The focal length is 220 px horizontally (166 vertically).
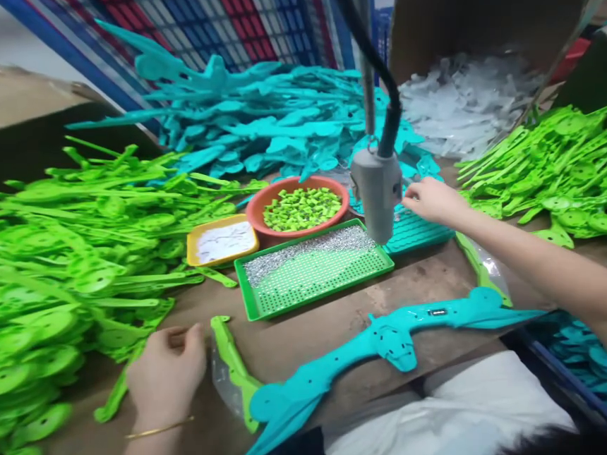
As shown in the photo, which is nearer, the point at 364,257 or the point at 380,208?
the point at 380,208

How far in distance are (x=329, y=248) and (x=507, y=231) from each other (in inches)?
11.55

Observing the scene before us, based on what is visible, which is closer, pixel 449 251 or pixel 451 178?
pixel 449 251

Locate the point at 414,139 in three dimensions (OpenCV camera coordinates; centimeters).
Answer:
(23.8, -26.0, 45.4)

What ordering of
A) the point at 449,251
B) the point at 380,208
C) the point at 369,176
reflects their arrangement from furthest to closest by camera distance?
the point at 449,251
the point at 380,208
the point at 369,176

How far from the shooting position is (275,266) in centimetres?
44.1

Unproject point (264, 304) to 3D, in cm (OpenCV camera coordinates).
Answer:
(-6.0, 17.1, 40.1)

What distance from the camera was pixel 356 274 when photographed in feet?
1.224

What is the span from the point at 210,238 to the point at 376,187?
1.370 ft

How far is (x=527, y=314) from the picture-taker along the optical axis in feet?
0.729

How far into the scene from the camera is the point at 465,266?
0.321 meters

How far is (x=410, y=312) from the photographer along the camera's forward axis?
0.289m

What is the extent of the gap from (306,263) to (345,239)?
0.305 ft

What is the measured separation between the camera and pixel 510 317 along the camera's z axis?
229 millimetres

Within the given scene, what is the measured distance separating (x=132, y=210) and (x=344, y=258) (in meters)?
0.423

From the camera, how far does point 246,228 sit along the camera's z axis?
507mm

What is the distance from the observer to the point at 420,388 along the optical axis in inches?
15.01

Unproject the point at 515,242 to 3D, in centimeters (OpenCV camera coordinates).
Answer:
(23.9, 2.2, 19.7)

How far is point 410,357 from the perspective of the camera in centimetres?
24.9

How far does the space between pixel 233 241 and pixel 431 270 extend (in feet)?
1.251

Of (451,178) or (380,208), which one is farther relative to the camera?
(451,178)

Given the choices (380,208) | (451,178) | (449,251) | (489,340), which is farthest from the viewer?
(451,178)

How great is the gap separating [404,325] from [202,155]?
2.107 feet
